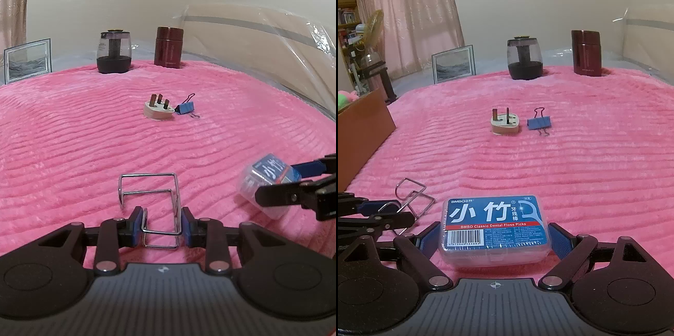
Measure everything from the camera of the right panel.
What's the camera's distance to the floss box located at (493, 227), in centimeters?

12 cm

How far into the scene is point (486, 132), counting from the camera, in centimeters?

34 cm

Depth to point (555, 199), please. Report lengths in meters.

0.21 m

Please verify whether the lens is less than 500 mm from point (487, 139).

yes

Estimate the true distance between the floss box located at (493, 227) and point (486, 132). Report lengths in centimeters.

24 cm

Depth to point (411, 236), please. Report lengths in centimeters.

9 cm

